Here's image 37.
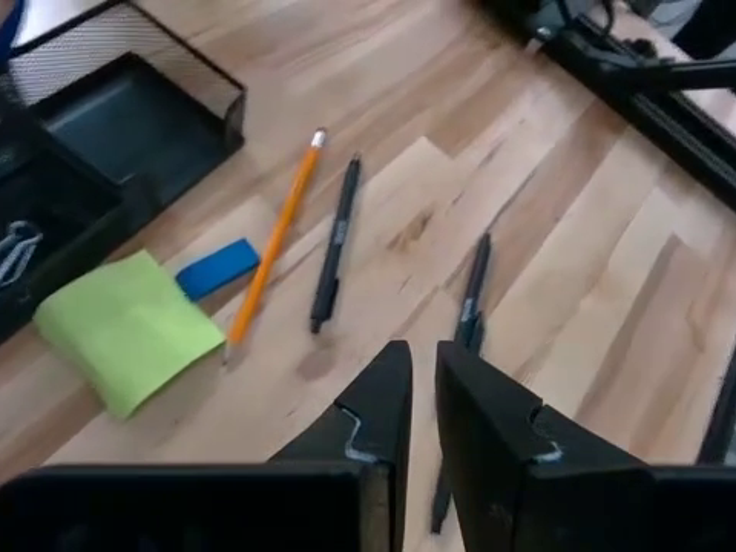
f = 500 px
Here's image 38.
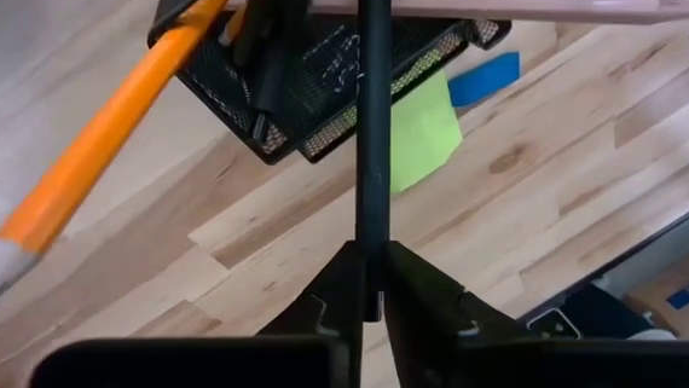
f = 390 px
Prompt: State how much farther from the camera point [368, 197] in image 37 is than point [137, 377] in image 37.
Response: 10.7 cm

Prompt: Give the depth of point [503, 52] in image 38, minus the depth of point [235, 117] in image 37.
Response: -6.9 cm

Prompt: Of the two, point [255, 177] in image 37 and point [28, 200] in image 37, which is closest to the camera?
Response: Point [28, 200] in image 37

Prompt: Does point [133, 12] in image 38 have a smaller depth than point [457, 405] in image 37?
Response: No

